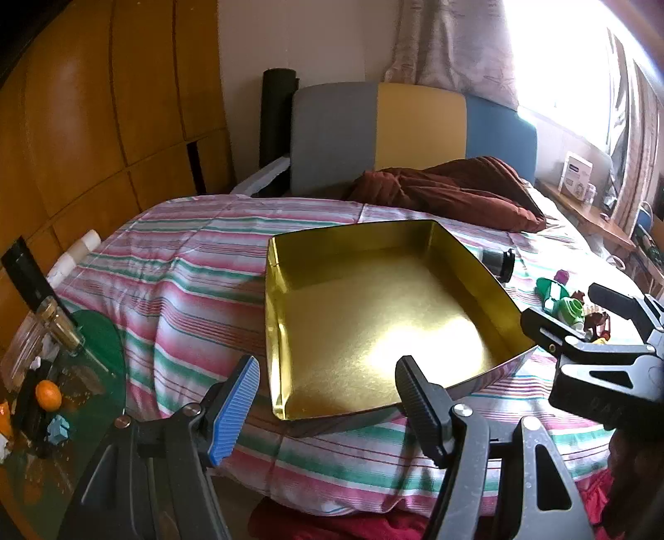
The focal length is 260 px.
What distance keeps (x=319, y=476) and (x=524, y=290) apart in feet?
1.36

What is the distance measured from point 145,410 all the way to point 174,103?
48.52 inches

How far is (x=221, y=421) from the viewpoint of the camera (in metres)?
0.07

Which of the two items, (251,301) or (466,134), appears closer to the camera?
(251,301)

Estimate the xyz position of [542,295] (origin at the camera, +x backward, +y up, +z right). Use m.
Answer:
(-0.332, -0.008, 0.378)

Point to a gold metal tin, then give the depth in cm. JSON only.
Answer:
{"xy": [291, 316], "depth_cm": 32.0}

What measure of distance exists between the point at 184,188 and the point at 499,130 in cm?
144.4

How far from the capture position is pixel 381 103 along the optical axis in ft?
2.68

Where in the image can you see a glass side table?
[83, 374]

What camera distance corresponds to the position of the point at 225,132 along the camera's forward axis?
1203 millimetres

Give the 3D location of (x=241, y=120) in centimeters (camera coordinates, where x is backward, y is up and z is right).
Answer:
(-118.6, 98.6, -49.5)

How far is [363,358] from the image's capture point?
0.882 feet

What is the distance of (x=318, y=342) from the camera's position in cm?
28.9

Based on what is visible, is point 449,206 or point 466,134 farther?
point 466,134

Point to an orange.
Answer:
(49, 396)

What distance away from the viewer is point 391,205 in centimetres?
55.6

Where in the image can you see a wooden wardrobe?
[104, 104]

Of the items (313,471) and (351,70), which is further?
(351,70)

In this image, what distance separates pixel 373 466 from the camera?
0.18 meters

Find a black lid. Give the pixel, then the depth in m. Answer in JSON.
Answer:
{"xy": [500, 264], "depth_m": 0.337}

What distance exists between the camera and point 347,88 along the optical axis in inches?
32.46

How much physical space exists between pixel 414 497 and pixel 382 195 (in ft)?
1.84
